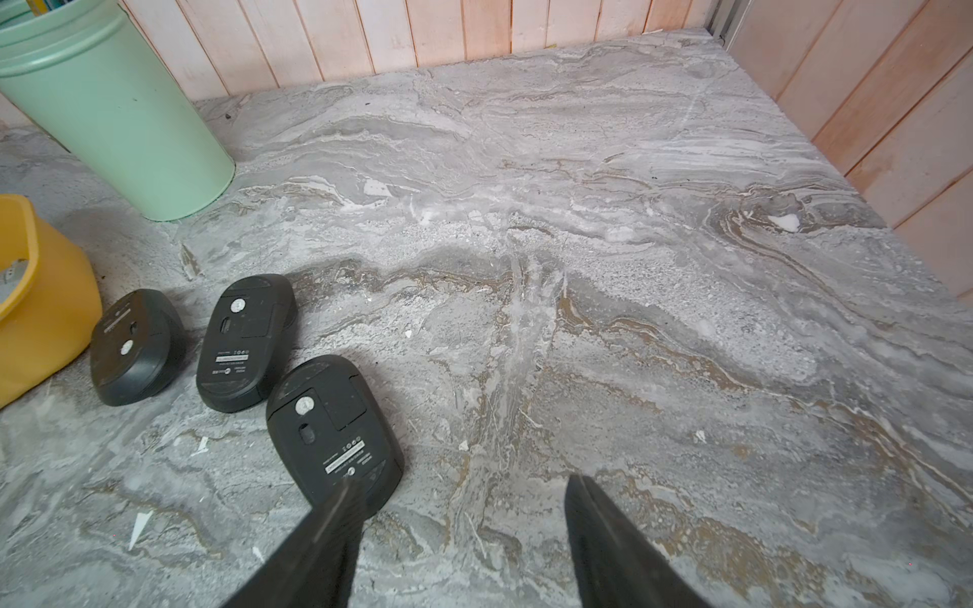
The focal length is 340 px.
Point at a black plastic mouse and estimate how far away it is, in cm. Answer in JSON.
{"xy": [332, 435], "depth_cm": 19.9}
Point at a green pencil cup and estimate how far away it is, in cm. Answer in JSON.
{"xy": [86, 79], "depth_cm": 25.9}
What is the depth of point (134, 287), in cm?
31.4
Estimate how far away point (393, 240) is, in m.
0.313
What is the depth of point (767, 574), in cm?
17.2
